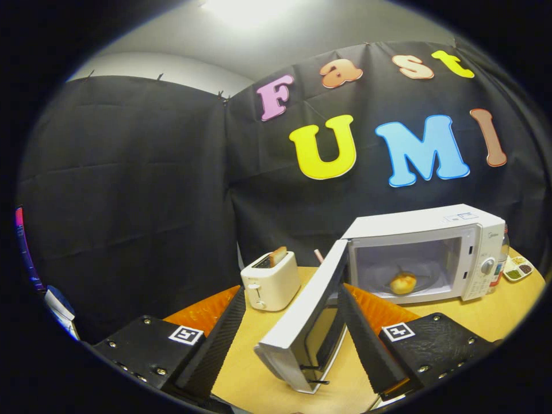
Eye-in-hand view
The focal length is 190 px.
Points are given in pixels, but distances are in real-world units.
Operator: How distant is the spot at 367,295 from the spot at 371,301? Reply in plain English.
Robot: The Euclidean distance from the spot at 371,301 to the spot at 367,295 measures 0.009 m.
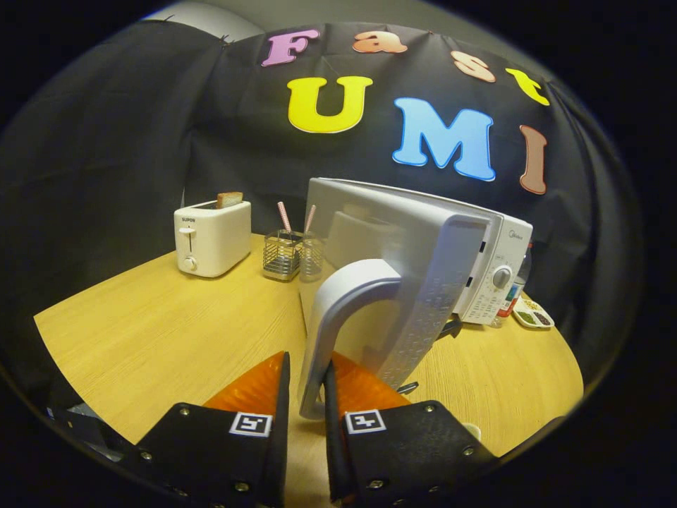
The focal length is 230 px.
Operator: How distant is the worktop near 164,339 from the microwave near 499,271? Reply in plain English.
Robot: The Euclidean distance from the microwave near 499,271 to the worktop near 164,339 measures 0.554 m.
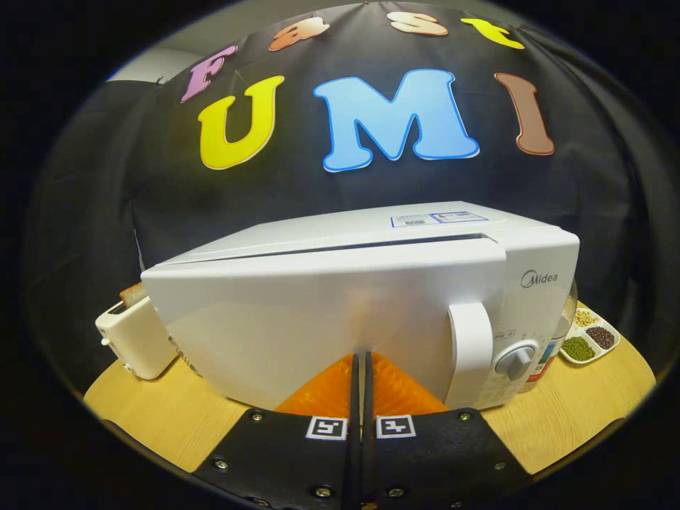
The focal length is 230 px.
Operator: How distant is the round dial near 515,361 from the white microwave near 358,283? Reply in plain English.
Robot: The Euclidean distance from the white microwave near 358,283 to the round dial near 515,361 measures 0.140 m.
